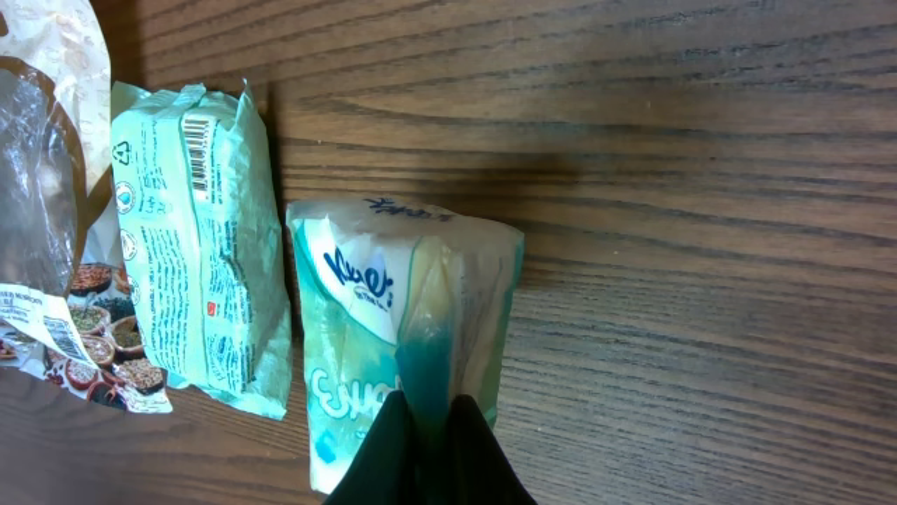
Need to know the nearer one: the green packet near column 198, row 239 or the tissue pack near column 380, row 309. tissue pack
